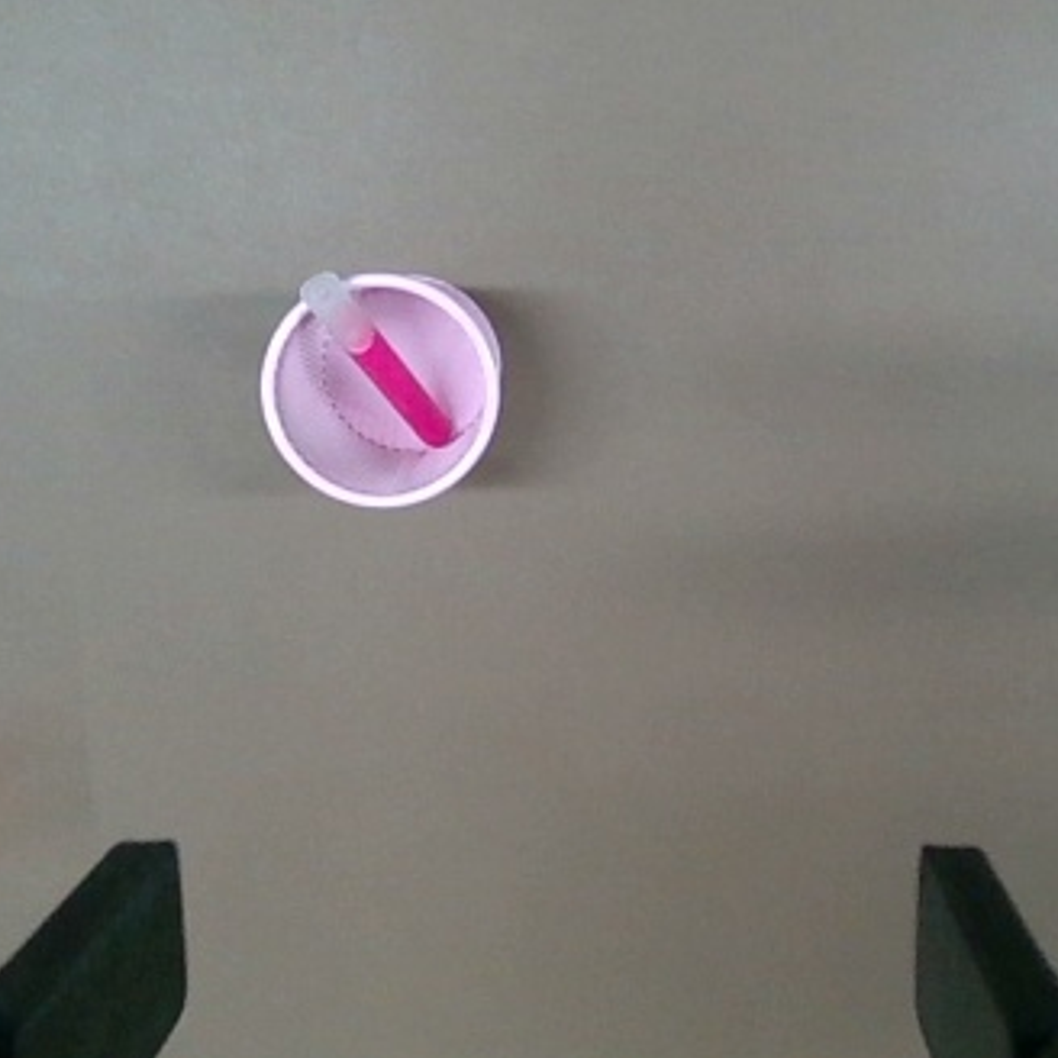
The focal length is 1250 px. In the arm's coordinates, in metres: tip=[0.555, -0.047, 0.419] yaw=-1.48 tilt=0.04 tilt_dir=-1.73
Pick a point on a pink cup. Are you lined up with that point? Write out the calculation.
Pink cup: at (337, 427)
Where the gripper would land: (573, 494)
Error right in the picture ~ -0.104 m
Error up in the picture ~ 0.037 m
Picture right, in the arm's axes = (cos(yaw), sin(yaw)) = (cos(-1.48), sin(-1.48)) = (0.091, -0.996)
Picture up, in the arm's axes = (-sin(yaw), cos(yaw)) = (0.996, 0.091)
Move = error right * picture right + error up * picture up = -0.104 * (0.091, -0.996) + 0.037 * (0.996, 0.091) = (0.027, 0.107) m
Target = tip + move = (0.555, -0.047) + (0.027, 0.107) = (0.582, 0.060) m
Distance to move = sqrt(0.027**2 + 0.107**2) = 0.110 m
Lined up (within 0.02 m)? 0.110 >= 0.02, so no
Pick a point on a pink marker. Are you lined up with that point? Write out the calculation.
Pink marker: at (330, 298)
Where the gripper would land: (573, 494)
Error right in the picture ~ -0.085 m
Error up in the picture ~ 0.090 m
Picture right, in the arm's axes = (cos(yaw), sin(yaw)) = (cos(-1.48), sin(-1.48)) = (0.091, -0.996)
Picture up, in the arm's axes = (-sin(yaw), cos(yaw)) = (0.996, 0.091)
Move = error right * picture right + error up * picture up = -0.085 * (0.091, -0.996) + 0.090 * (0.996, 0.091) = (0.082, 0.093) m
Target = tip + move = (0.555, -0.047) + (0.082, 0.093) = (0.637, 0.046) m
Distance to move = sqrt(0.082**2 + 0.093**2) = 0.124 m
Lined up (within 0.02 m)? 0.124 >= 0.02, so no
